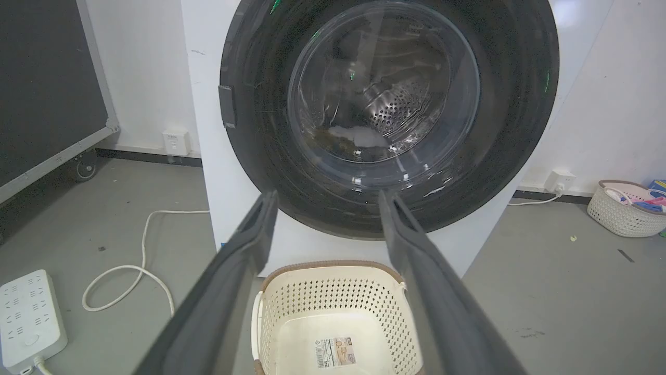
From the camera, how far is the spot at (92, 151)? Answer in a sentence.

The camera sees the spot at (92, 151) at a depth of 95.6 cm.

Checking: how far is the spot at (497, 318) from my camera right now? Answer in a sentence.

From where the picture was taken, the spot at (497, 318) is about 63.9 cm away.

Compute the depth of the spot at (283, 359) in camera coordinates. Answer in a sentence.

Looking through the camera, the spot at (283, 359) is about 51.2 cm away.

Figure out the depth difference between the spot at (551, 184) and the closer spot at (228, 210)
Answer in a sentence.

The spot at (551, 184) is more remote from the camera than the spot at (228, 210) by 57.6 cm.

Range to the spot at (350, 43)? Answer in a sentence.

From the look of it, the spot at (350, 43) is 38.4 cm from the camera.

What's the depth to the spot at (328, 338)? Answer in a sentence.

The range from the camera to the spot at (328, 338) is 55.6 cm.

